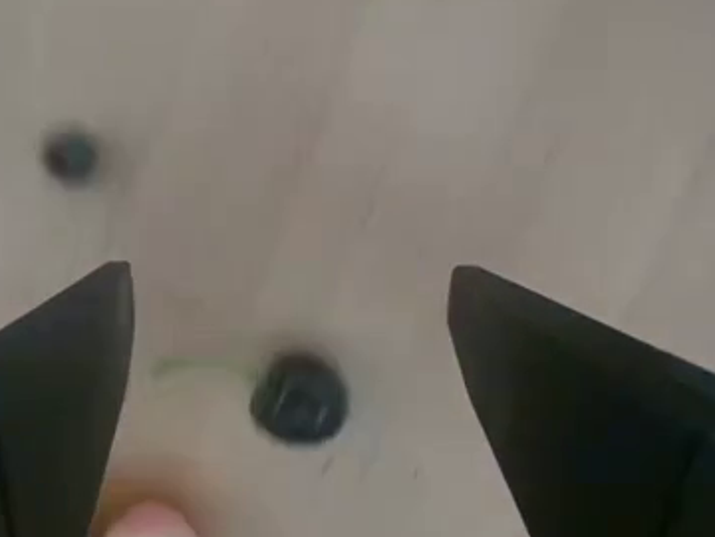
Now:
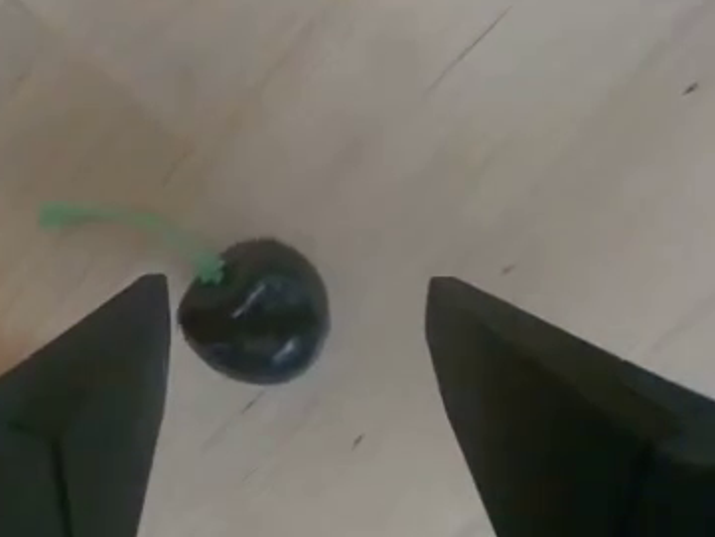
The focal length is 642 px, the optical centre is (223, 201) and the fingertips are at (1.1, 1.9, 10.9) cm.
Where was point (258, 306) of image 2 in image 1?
[292, 390]
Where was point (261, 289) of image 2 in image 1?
[291, 380]
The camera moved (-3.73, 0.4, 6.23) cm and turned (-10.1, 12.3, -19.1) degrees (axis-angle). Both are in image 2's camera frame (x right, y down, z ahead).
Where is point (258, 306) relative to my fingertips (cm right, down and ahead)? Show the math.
In image 1: (292, 390)
Lens distortion: small
Without the rotation = (292, 390) rotated by (10.1, -12.3, 19.1) degrees = (110, 264)
Parallax in x = 110 − 258 = -148 px
Pixels from centre = 110 − 223 = -113 px
Depth = (focal length × move right − pixels from centre × move ahead) / parallax = (642 × (-3.73) − (-113) × 6.23) / (-148) = (-2394.66 − (-703.99)) / (-148) = -1690.67 / (-148) = 11.4 cm
Right of the camera = (x − centre x) × depth / focal length = (258 − 223) × 11.4 / 642 = 0.6 cm
Down from the camera = (y − centre y) × depth / focal length = (306 − 201) × 11.4 / 642 = 1.9 cm
Offset = (right, down, depth) − fingertips = (0.6, 1.9, 11.4) − (1.1, 1.9, 10.9) = (-0.5, 0.0, 0.5) cm
Would closing now pinch that exact spot? yes
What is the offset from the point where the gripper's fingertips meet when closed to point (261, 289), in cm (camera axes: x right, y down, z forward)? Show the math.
In image 1: (291, 380)
Lens distortion: small
Without the rotation = (291, 380) rotated by (10.1, -12.3, 19.1) degrees = (112, 255)
Parallax in x = 112 − 261 = -149 px
Pixels from centre = 112 − 223 = -111 px
Depth = (focal length × move right − pixels from centre × move ahead) / parallax = (642 × (-3.73) − (-111) × 6.23) / (-149) = (-2394.66 − (-691.53)) / (-149) = -1703.13 / (-149) = 11.4 cm
Right of the camera = (x − centre x) × depth / focal length = (261 − 223) × 11.4 / 642 = 0.7 cm
Down from the camera = (y − centre y) × depth / focal length = (289 − 201) × 11.4 / 642 = 1.6 cm
Offset = (right, down, depth) − fingertips = (0.7, 1.6, 11.4) − (1.1, 1.9, 10.9) = (-0.4, -0.3, 0.5) cm
Would closing now pinch that exact spot? maybe
